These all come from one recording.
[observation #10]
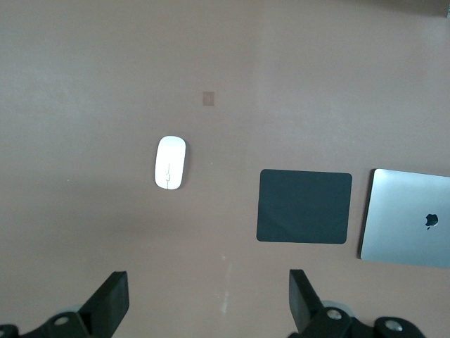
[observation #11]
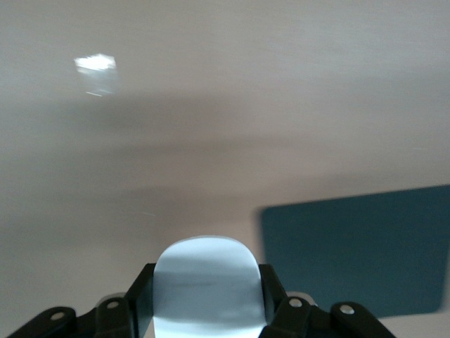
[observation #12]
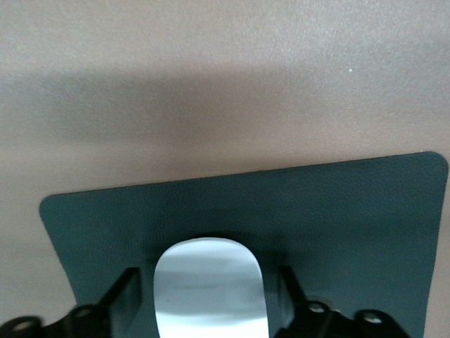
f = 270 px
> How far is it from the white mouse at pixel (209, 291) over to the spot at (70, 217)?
3.5 inches
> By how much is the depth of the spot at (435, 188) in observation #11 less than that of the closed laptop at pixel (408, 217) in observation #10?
13.8 inches
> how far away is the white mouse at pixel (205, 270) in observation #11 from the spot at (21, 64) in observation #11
9.3 inches
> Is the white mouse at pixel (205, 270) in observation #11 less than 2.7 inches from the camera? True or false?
False
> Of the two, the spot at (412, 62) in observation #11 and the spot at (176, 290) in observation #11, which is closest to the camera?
The spot at (176, 290) in observation #11
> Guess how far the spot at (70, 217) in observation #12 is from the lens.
6.0 inches
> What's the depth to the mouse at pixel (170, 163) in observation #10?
22.8 inches
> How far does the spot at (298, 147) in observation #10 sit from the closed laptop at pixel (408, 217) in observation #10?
12.0 inches
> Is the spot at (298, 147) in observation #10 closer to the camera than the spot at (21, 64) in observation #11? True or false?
False
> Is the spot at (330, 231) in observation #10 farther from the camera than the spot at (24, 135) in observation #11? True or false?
True
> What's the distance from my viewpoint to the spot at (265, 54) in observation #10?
22.4 inches
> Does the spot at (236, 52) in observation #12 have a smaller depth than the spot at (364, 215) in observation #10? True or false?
True
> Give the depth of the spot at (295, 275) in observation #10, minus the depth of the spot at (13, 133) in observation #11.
-4.4 inches
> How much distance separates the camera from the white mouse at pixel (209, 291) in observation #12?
6.1 inches
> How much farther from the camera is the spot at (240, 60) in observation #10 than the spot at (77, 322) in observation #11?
18.2 inches
